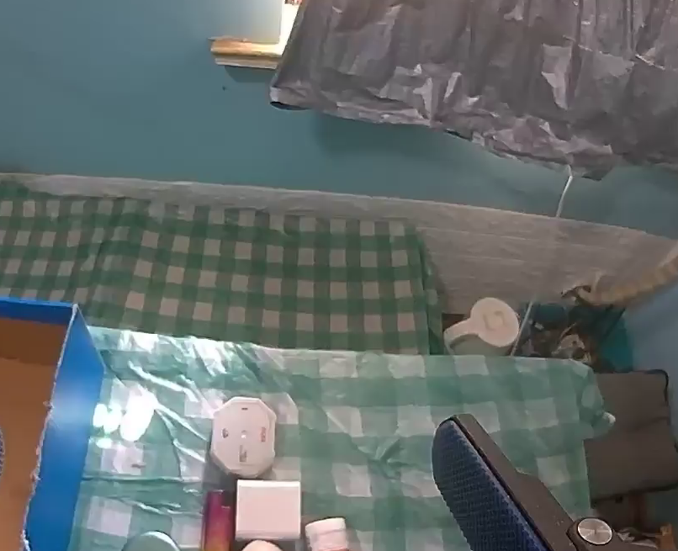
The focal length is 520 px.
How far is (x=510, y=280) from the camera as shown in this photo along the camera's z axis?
1245 millimetres

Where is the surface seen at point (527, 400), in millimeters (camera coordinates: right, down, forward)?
(195, 122, 491)

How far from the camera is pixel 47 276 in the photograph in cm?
87.1

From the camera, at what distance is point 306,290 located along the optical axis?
3.105 ft

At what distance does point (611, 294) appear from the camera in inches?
48.75

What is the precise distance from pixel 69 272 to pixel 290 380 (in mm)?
624

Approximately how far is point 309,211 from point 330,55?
38.6 cm

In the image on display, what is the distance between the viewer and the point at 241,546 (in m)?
0.367

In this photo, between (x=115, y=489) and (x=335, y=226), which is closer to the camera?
(x=115, y=489)

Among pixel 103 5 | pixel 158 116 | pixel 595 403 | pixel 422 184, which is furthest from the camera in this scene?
pixel 422 184

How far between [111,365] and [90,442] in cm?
7.8

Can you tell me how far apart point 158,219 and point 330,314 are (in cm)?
37.9

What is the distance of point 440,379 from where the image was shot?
49.3 cm

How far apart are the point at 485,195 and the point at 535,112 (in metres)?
0.297

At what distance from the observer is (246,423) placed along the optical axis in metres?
0.415

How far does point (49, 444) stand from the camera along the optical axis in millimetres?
296

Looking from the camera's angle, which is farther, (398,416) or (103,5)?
(103,5)

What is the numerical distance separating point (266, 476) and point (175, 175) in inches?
28.19

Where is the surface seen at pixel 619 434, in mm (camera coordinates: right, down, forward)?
(649, 343, 1007)

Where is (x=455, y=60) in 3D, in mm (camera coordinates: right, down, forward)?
(191, -321, 733)

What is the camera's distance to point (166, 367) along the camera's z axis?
0.451 m

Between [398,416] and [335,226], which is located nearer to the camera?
[398,416]

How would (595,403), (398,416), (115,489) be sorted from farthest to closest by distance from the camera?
(595,403) > (398,416) > (115,489)
